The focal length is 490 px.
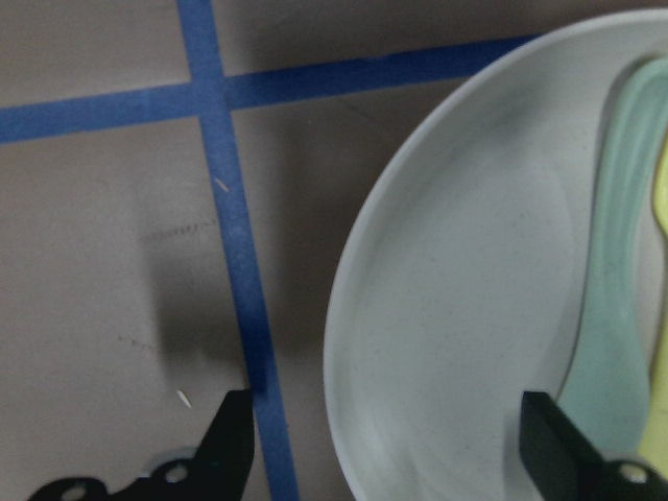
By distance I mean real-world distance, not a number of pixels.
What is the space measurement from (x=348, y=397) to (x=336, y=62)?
0.374 feet

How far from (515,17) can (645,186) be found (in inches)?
2.95

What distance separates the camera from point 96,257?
0.157 m

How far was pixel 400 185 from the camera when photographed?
163mm

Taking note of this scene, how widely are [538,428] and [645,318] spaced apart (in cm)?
8.6

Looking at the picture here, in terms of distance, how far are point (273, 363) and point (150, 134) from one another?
0.282ft

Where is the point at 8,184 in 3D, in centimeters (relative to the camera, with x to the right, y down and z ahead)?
(-10.2, -2.0, 14.9)

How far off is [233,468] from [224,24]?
0.124 meters

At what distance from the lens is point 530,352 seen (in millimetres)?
182

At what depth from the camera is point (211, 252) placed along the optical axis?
0.160 m

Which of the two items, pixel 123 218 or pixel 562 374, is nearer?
pixel 123 218

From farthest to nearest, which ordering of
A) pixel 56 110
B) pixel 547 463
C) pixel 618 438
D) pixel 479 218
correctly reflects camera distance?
pixel 618 438, pixel 479 218, pixel 56 110, pixel 547 463

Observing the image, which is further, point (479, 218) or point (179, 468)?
point (479, 218)

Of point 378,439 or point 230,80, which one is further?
point 378,439

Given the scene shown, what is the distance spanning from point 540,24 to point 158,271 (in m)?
0.148

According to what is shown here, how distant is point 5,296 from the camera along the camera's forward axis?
15.6 centimetres

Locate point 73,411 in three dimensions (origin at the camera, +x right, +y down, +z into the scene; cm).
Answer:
(-9.2, 5.5, 16.6)

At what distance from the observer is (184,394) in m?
0.169

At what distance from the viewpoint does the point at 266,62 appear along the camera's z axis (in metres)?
0.150

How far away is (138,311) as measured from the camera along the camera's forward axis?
0.531ft

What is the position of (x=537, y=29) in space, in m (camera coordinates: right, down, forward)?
(0.063, -0.071, 0.158)

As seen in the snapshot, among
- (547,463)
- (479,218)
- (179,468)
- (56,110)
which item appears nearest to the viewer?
(179,468)

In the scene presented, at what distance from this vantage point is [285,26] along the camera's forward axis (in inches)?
5.86
